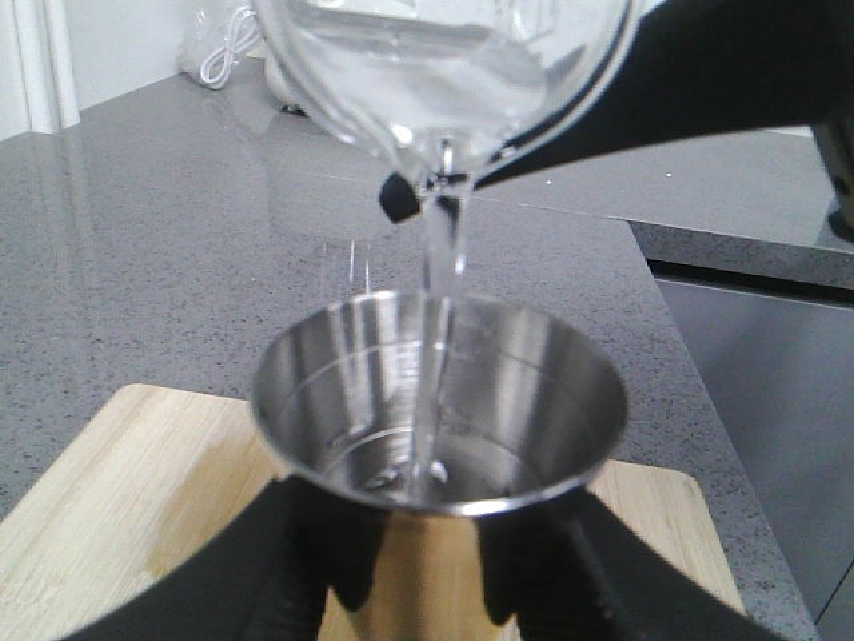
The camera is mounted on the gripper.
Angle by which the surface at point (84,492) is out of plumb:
89°
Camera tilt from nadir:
60°
